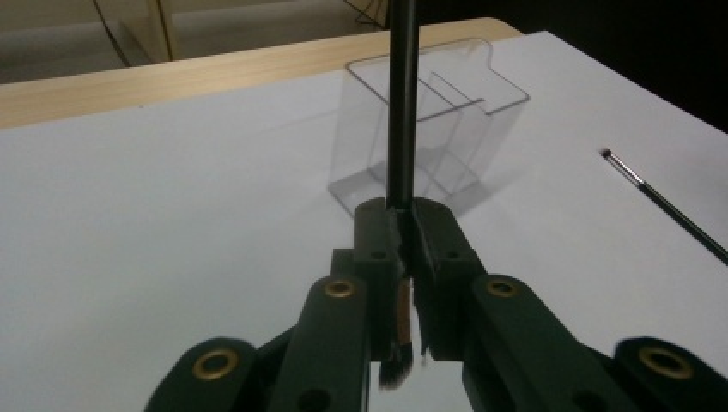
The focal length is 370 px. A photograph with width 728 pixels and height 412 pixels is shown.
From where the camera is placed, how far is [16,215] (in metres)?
0.22

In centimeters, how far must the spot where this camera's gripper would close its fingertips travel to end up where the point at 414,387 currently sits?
12.8

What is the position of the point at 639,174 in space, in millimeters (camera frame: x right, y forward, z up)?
(283, 381, 33)

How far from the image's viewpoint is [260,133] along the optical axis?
0.31 m

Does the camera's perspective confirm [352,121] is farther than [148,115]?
No

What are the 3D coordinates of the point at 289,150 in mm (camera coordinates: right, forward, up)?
(-62, 306, 46)

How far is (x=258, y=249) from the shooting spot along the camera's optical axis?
24.0cm

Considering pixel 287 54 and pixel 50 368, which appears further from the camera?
pixel 287 54

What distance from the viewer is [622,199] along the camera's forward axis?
0.35m

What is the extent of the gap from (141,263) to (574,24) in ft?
4.09

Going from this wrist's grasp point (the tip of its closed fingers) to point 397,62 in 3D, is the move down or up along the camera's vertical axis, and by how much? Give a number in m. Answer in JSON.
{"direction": "up", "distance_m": 0.039}

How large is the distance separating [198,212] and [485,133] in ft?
0.66

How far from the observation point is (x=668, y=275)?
11.55 inches

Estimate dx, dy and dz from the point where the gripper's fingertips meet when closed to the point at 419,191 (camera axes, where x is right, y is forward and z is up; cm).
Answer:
(2.8, 14.1, 1.7)

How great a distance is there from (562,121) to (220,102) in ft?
1.20

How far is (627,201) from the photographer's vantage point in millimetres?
346

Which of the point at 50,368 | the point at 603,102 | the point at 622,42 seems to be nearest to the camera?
the point at 50,368

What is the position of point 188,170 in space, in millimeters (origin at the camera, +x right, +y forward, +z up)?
(-129, 272, 26)

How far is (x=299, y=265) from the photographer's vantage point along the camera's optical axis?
0.24 metres

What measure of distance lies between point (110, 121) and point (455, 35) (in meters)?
0.49

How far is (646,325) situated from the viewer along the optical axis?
10.14 inches

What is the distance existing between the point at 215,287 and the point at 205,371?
0.574 feet

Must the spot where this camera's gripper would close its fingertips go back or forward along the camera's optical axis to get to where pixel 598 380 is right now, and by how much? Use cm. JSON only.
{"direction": "back", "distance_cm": 6.3}

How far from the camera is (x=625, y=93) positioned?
0.50 metres

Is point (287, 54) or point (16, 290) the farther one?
point (287, 54)

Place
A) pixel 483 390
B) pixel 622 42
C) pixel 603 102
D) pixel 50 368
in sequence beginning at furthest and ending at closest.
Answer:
1. pixel 622 42
2. pixel 603 102
3. pixel 50 368
4. pixel 483 390

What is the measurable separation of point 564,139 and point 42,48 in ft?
5.43
